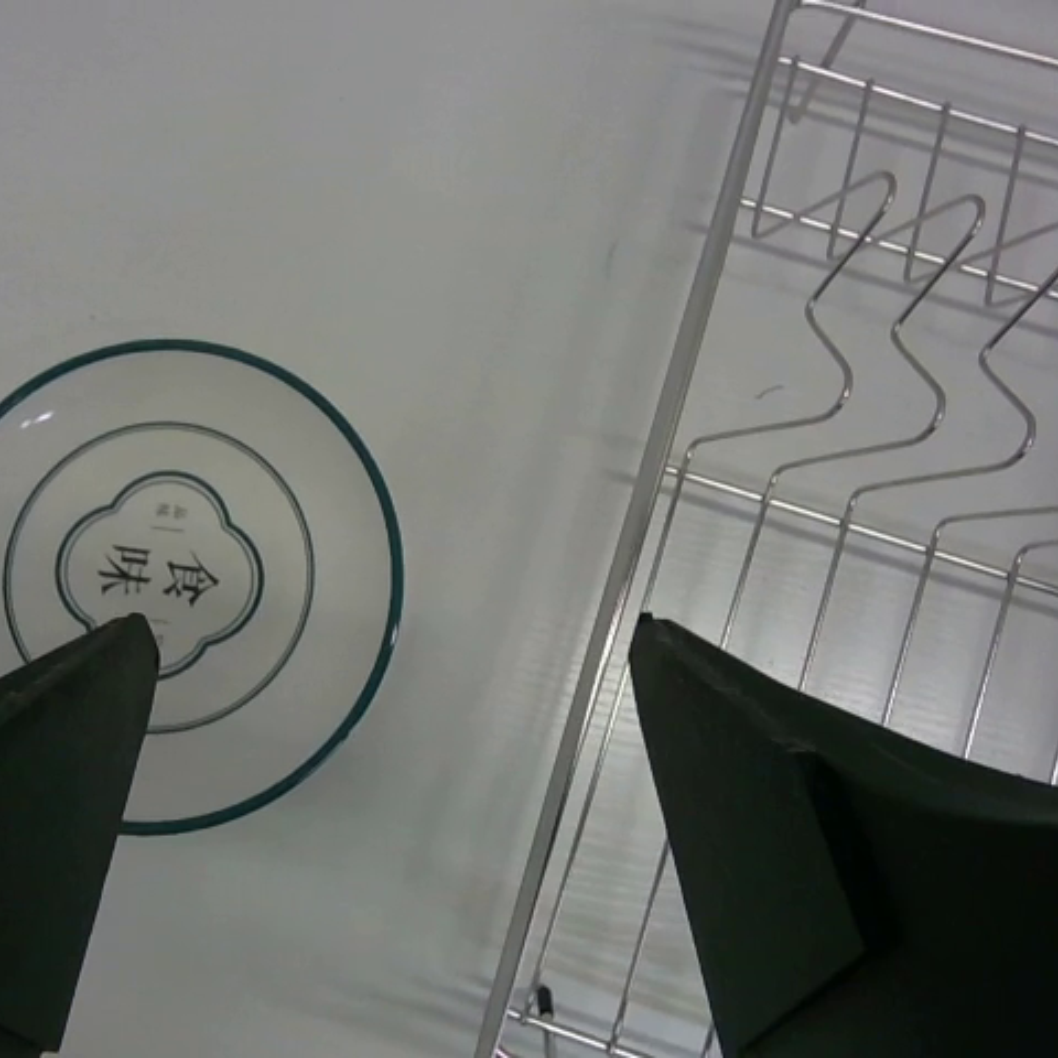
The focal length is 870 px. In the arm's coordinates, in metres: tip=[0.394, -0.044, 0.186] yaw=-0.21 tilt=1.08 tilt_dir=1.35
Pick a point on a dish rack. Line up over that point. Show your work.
Dish rack: at (876, 505)
Going straight down, the gripper lands at: (402, 677)
Gap right in the image ≈ 0.185 m
Gap up in the image ≈ 0.064 m
Image right, in the arm's axes = (cos(yaw), sin(yaw)) = (cos(-0.21), sin(-0.21)) = (0.978, -0.208)
Image up, in the arm's axes = (-sin(yaw), cos(yaw)) = (0.208, 0.978)
Move = gap right × image right + gap up × image up = 0.185 × (0.978, -0.208) + 0.064 × (0.208, 0.978) = (0.194, 0.024) m
Target = tip + move = (0.394, -0.044) + (0.194, 0.024) = (0.588, -0.020) m
Length of the move = √(0.194² + 0.024²) = 0.195 m
Lined up before the move (within 0.02 m)? 0.195 ≥ 0.02, so no
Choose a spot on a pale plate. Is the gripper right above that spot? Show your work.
Pale plate: at (166, 479)
Going straight down, the gripper lands at: (402, 677)
Gap right in the image ≈ -0.092 m
Gap up in the image ≈ 0.077 m
Image right, in the arm's axes = (cos(yaw), sin(yaw)) = (cos(-0.21), sin(-0.21)) = (0.978, -0.208)
Image up, in the arm's axes = (-sin(yaw), cos(yaw)) = (0.208, 0.978)
Move = gap right × image right + gap up × image up = -0.092 × (0.978, -0.208) + 0.077 × (0.208, 0.978) = (-0.074, 0.094) m
Target = tip + move = (0.394, -0.044) + (-0.074, 0.094) = (0.320, 0.050) m
Length of the move = √((-0.074)² + 0.094²) = 0.120 m
Lined up (within 0.02 m)? 0.120 ≥ 0.02, so no
